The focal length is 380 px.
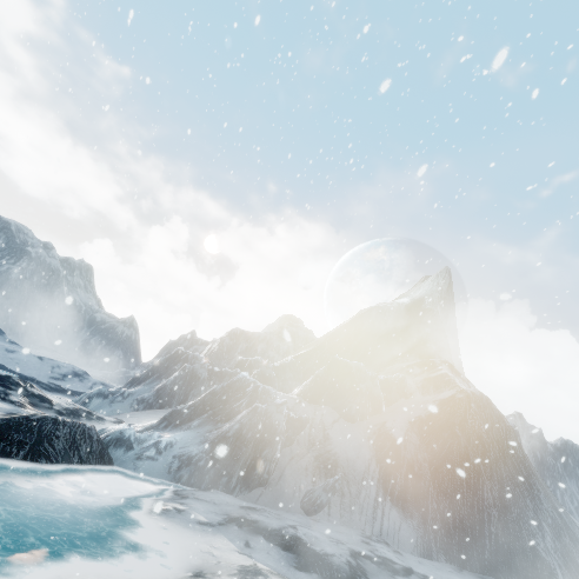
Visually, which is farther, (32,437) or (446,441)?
(446,441)

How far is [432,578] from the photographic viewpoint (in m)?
12.8

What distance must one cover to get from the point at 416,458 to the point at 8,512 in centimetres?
1923

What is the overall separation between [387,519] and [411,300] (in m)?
38.7

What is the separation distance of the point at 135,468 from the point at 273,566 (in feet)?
28.4

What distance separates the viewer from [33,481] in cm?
1110

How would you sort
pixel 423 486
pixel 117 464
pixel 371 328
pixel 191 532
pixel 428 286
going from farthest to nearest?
pixel 428 286
pixel 371 328
pixel 423 486
pixel 117 464
pixel 191 532

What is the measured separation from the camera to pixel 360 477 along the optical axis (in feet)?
62.8

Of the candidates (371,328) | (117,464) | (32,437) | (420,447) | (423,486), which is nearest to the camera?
(32,437)

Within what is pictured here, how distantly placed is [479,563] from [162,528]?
1540 centimetres

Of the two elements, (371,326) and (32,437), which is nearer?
(32,437)

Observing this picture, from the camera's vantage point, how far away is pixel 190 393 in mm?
31764

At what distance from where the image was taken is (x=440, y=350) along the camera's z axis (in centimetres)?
3994

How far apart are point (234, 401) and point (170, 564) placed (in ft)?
45.2

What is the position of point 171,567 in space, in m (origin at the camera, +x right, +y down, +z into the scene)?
(-2.56, 6.14, 7.92)

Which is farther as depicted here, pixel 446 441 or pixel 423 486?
pixel 446 441

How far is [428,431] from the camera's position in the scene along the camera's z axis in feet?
75.1

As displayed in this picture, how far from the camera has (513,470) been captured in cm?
2125

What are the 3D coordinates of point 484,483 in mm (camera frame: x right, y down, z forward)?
(10896, 10942, 19597)

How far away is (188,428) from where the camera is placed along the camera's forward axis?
19.5m

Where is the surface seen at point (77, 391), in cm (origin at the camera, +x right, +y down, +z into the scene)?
(-2435, 1222, 4413)

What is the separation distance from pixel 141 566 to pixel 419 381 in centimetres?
2772

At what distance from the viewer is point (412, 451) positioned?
2145 centimetres
